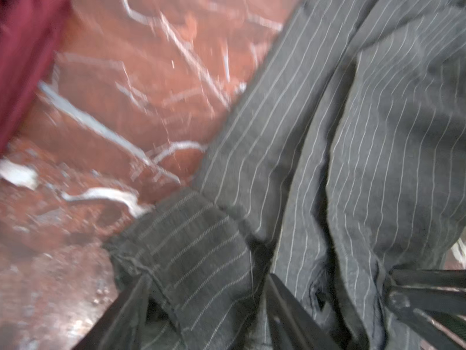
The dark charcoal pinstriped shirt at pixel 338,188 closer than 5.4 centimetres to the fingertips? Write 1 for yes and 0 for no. 0
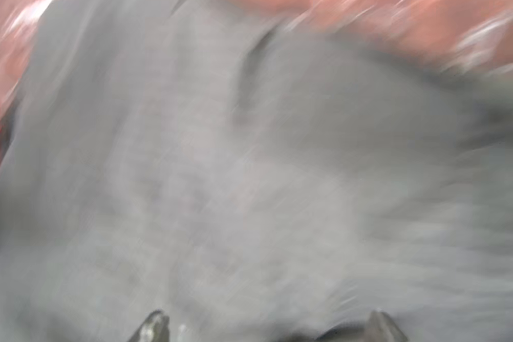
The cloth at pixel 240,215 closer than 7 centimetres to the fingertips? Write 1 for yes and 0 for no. 0
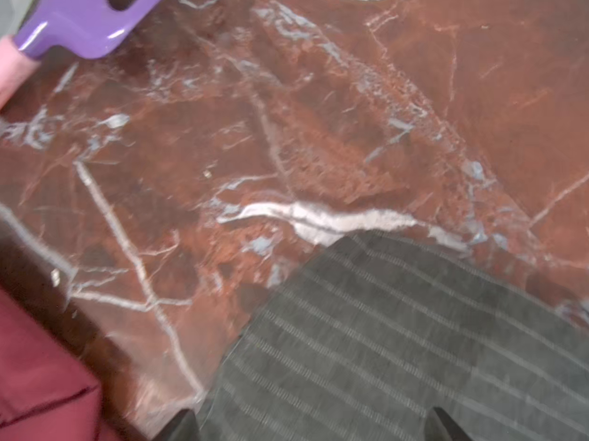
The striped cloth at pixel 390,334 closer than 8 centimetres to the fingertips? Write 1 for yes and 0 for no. 1
